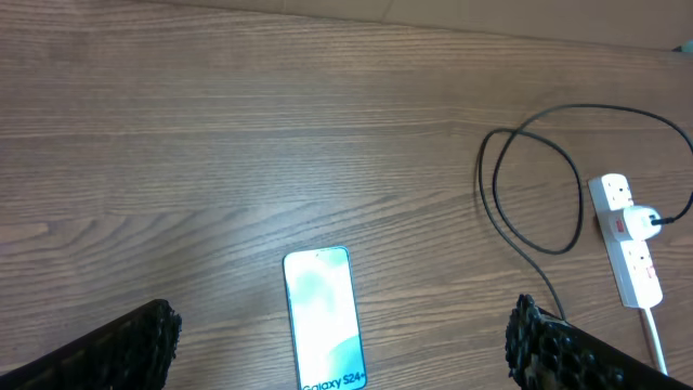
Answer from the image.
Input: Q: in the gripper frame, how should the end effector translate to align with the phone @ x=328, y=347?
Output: 2.0 cm to the left, then 24.9 cm down
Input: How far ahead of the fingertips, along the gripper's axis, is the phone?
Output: about 20.4 cm
